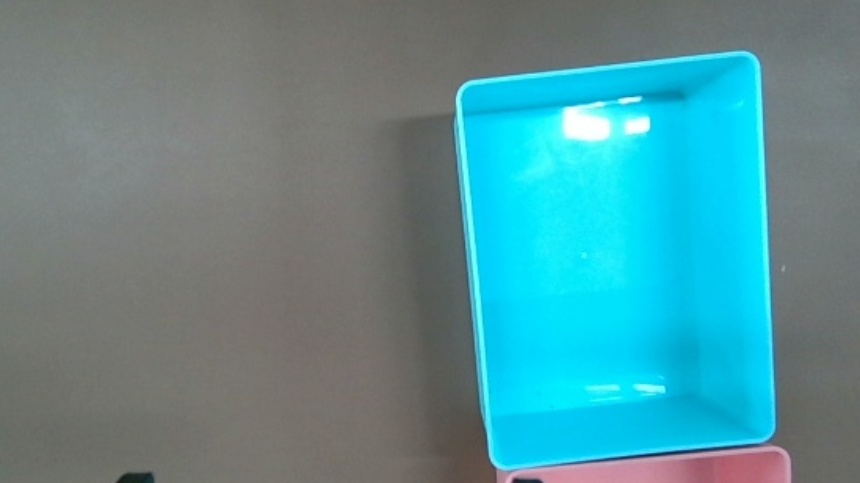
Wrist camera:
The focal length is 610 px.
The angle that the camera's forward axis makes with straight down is 5 degrees.
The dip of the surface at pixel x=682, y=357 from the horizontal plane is 0 degrees.
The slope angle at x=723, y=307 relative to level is 87 degrees.
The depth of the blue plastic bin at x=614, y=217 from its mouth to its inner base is 97 mm.
